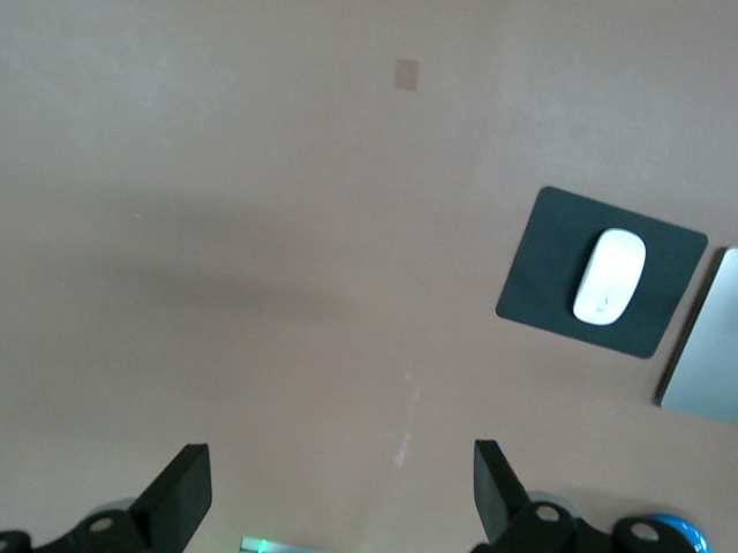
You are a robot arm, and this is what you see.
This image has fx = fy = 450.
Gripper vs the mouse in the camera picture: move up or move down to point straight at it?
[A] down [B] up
B
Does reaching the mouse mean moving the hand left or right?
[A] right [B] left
A
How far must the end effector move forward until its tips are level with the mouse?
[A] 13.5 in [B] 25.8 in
A
